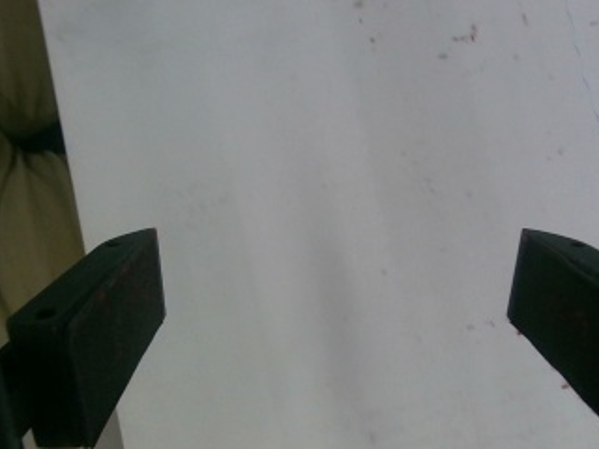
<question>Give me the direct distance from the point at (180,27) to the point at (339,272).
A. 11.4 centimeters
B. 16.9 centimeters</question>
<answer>B</answer>
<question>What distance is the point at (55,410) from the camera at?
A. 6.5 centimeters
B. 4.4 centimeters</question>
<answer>A</answer>
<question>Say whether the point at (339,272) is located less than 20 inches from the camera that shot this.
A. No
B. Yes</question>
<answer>B</answer>
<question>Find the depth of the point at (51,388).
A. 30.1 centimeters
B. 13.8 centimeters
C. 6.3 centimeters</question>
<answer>C</answer>
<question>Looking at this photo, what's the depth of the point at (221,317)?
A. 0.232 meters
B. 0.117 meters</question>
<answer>A</answer>
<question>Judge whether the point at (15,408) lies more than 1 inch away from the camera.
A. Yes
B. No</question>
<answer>A</answer>
